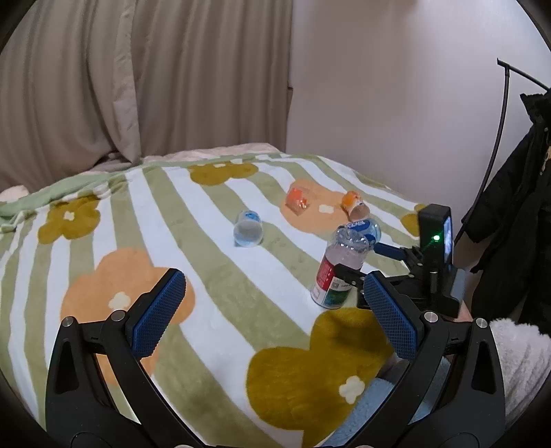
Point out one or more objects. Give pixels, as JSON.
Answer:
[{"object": "dark coat", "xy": [517, 221]}]

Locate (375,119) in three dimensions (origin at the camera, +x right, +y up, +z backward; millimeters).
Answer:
(478, 446, -850)

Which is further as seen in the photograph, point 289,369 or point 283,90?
point 283,90

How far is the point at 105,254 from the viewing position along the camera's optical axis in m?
0.348

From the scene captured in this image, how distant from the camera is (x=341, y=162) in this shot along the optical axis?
107.3 centimetres

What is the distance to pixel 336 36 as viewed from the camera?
806mm

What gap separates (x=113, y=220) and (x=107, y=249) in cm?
12.7

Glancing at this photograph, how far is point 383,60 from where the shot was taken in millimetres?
697

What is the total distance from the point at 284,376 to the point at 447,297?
21.0 cm

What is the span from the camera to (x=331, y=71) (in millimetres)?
926

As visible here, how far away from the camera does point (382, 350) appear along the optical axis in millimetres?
240

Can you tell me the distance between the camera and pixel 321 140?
3.708ft

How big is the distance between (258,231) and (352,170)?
56.1 centimetres

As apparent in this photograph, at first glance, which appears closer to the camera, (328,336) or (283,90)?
(328,336)

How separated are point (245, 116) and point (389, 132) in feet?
2.714

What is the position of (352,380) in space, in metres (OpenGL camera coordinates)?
(0.108, -0.229, -0.210)

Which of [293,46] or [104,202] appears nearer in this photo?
[104,202]

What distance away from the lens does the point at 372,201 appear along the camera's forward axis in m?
0.656
